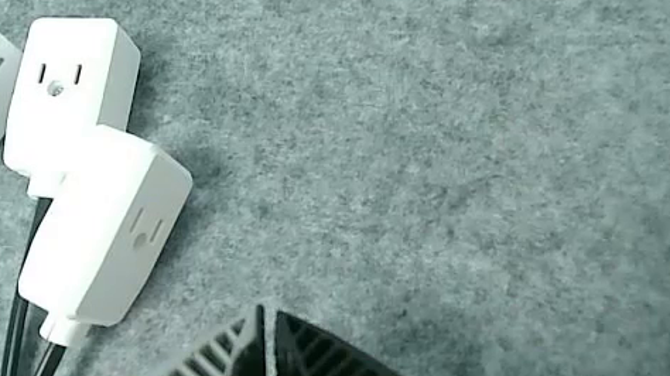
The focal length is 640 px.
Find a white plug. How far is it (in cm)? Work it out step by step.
Position in the image: (77, 81)
Edges: (50, 197), (90, 19)
Apparent size = sqrt((90 - 50)**2 + (197 - 19)**2) = 182 px
Actual size ~ 5.6 cm
Depth = focal length * actual size / apparent size = 640 * 5.6 / 182 = 19.7 cm
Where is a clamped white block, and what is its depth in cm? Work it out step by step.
Position in the image: (101, 236)
Edges: (55, 341), (145, 141)
Apparent size = sqrt((145 - 55)**2 + (341 - 141)**2) = 219 px
Actual size ~ 5.6 cm
Depth = focal length * actual size / apparent size = 640 * 5.6 / 219 = 16.4 cm
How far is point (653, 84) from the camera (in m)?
0.18
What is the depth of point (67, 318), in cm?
15.9
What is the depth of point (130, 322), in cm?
18.0
